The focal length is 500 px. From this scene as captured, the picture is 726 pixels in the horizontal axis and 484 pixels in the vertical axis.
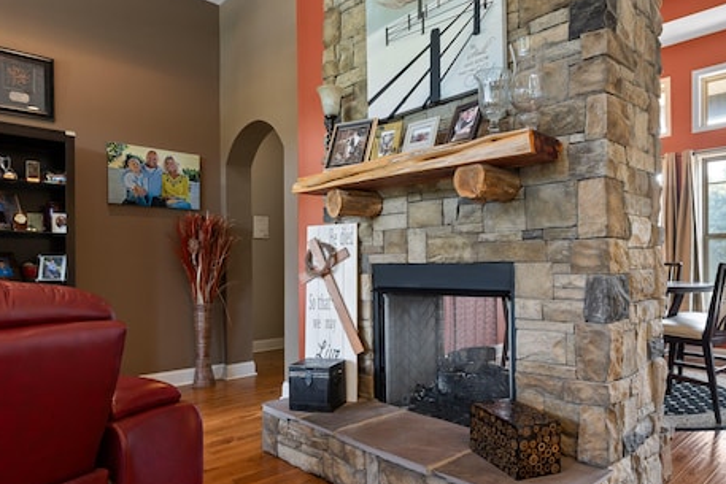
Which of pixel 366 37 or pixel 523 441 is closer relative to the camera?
pixel 523 441

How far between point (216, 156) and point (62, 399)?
12.1ft

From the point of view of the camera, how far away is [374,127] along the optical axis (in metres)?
2.64

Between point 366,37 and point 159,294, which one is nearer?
point 366,37

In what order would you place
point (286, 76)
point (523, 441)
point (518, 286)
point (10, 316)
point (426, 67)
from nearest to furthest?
point (10, 316)
point (523, 441)
point (518, 286)
point (426, 67)
point (286, 76)

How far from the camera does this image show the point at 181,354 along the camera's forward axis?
4.25m

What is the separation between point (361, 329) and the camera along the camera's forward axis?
2.76 meters

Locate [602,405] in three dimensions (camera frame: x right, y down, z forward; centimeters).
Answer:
(86, 59, 177)

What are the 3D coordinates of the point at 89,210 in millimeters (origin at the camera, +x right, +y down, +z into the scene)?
(-2101, -240, 3850)

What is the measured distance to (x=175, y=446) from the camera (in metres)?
1.47

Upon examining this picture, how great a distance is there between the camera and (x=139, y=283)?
4076 millimetres

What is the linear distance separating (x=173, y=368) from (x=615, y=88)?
3811mm

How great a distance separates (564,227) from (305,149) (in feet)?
7.39

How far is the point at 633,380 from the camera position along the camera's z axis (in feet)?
6.31

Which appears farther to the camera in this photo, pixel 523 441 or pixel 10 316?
pixel 523 441

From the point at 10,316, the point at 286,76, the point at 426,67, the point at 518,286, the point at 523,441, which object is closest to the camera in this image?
the point at 10,316

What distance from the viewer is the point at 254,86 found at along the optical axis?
4207 mm

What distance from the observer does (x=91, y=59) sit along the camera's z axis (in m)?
3.92

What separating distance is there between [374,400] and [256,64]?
2935 millimetres

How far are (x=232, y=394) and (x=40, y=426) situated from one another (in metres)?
2.87

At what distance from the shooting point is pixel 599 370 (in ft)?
5.85

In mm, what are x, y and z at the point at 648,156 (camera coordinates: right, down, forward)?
(1213, -361, 2154)

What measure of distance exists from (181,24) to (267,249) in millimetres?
2517
